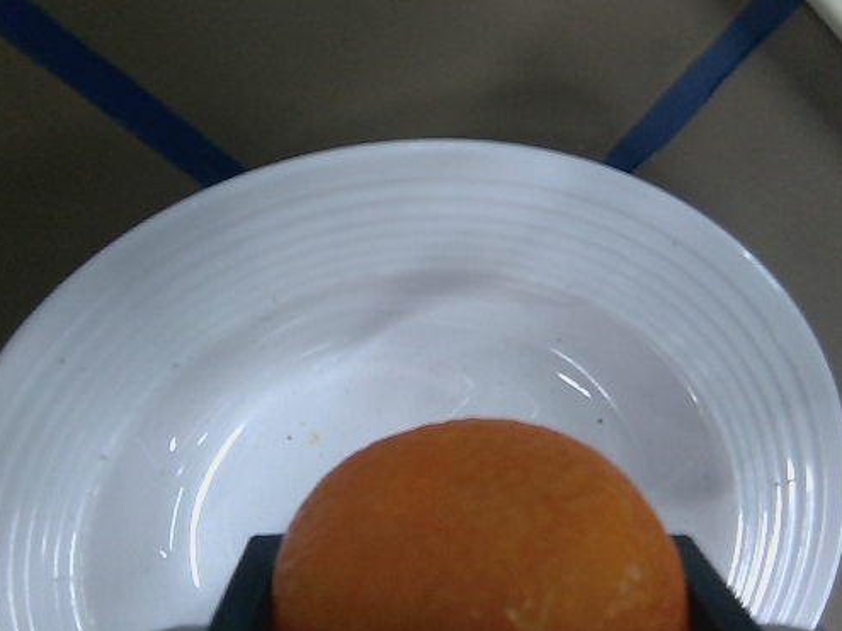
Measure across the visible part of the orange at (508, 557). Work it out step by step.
Actual size ~ 6.8 cm
Opposite edges: (278, 557), (677, 557)
Size in the image = 677 - 278 = 399 px
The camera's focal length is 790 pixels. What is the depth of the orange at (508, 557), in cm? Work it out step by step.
Depth = focal length * actual size / size in the image = 790 * 6.8 / 399 = 13.5 cm
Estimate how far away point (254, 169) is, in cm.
18.5
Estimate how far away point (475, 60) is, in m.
0.183
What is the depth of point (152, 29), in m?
0.172
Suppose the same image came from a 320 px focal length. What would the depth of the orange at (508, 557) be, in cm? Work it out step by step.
Depth = focal length * actual size / size in the image = 320 * 6.8 / 399 = 5.5 cm
